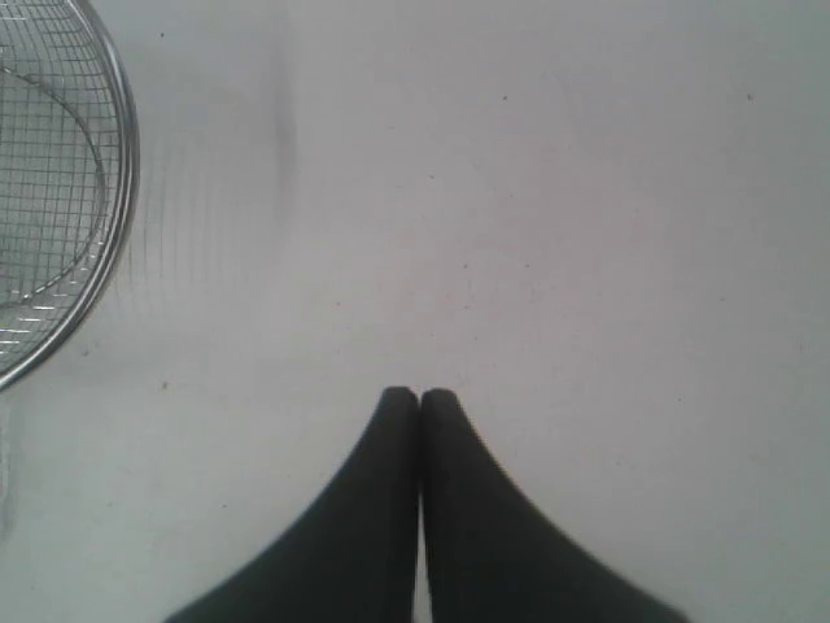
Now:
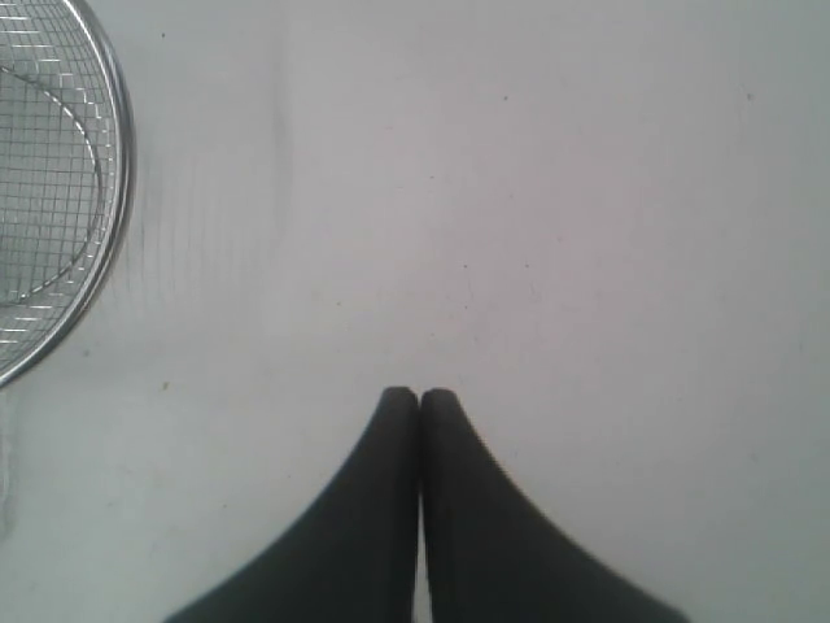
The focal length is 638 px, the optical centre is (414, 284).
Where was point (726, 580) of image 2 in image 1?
[726, 581]
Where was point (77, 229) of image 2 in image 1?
[79, 229]
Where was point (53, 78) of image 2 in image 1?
[56, 78]
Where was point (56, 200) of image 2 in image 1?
[58, 201]
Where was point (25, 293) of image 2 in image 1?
[27, 294]
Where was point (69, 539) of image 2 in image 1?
[70, 539]
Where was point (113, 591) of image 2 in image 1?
[114, 591]
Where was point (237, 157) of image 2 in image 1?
[239, 158]
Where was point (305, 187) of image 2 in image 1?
[307, 188]
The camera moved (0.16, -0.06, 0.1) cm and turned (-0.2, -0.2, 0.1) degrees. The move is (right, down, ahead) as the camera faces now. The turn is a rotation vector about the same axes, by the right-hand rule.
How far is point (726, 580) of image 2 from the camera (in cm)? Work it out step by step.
Match in image 1: (726, 581)
Lens distortion: small
With the camera's turn undone = (726, 581) rotated by (0.2, 0.2, -0.1) degrees = (729, 578)
Shift in x = 729 − 726 = 3 px, too small to triangulate
Depth ≈ 27.4 cm
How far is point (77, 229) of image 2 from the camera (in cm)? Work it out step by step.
Match in image 1: (79, 229)
Lens distortion: small
With the camera's turn undone = (79, 229) rotated by (0.2, 0.2, -0.1) degrees = (82, 227)
Shift in x = 82 − 77 = 5 px, too small to triangulate
Depth ≈ 30.0 cm
